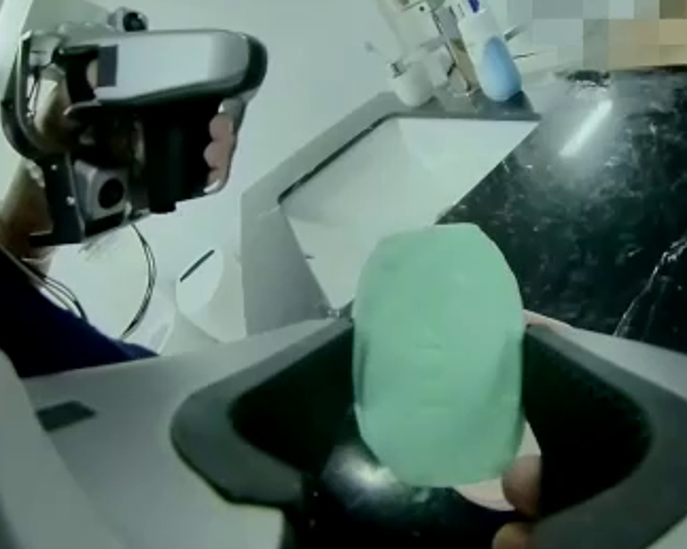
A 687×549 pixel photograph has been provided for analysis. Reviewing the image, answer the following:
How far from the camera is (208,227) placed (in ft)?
6.895

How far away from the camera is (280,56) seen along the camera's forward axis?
193.9cm

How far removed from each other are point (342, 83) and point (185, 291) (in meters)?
1.726

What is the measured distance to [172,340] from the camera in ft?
5.367

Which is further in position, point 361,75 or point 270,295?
point 361,75

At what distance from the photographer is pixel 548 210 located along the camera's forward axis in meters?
0.192

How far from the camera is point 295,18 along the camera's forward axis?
1.834 meters

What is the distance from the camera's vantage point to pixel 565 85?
0.885 ft

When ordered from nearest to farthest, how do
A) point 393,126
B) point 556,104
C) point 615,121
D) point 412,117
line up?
point 615,121 → point 556,104 → point 412,117 → point 393,126

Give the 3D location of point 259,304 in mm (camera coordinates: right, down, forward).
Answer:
(-92, 34, 375)

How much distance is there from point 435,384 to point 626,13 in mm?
1061

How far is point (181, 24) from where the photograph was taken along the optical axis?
5.564 feet

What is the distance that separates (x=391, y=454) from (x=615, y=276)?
140 millimetres

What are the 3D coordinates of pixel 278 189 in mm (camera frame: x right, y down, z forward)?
(-138, -169, 667)

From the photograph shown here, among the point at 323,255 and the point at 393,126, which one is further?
the point at 393,126

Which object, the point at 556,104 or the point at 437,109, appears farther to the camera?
the point at 437,109

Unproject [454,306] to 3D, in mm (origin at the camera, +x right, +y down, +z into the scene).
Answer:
(34, 11, 99)

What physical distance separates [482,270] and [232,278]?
1.779 meters

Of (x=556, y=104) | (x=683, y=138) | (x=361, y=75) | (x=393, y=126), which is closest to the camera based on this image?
(x=683, y=138)

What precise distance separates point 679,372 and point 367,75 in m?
2.584

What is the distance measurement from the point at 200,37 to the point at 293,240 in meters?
0.333

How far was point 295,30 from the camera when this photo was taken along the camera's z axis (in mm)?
1876

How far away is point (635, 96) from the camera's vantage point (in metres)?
0.182
